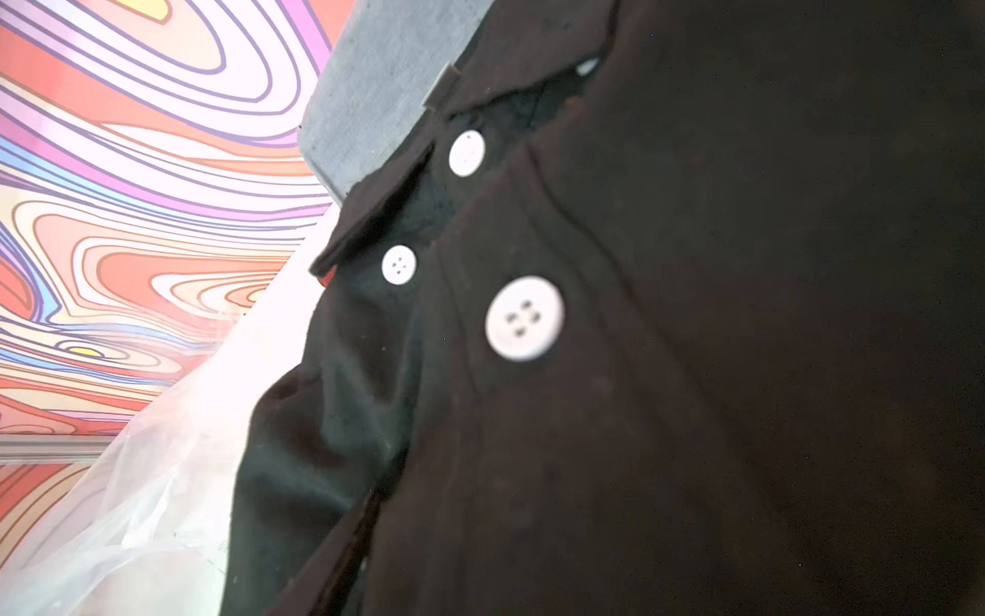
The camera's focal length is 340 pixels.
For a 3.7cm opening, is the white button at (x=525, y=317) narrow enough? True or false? true
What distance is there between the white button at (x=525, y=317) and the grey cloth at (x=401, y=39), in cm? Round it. around 18cm
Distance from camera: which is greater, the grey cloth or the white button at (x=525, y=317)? the grey cloth
